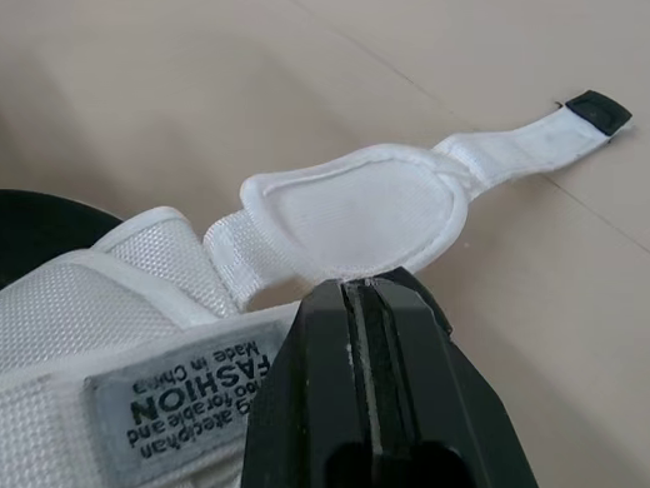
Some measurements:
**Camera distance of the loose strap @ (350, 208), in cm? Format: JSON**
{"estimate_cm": 13}

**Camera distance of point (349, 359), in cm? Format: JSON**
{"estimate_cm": 7}

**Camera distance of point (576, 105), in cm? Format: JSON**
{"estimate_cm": 22}

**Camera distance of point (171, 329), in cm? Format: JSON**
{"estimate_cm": 9}

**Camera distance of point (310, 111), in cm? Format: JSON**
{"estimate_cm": 22}

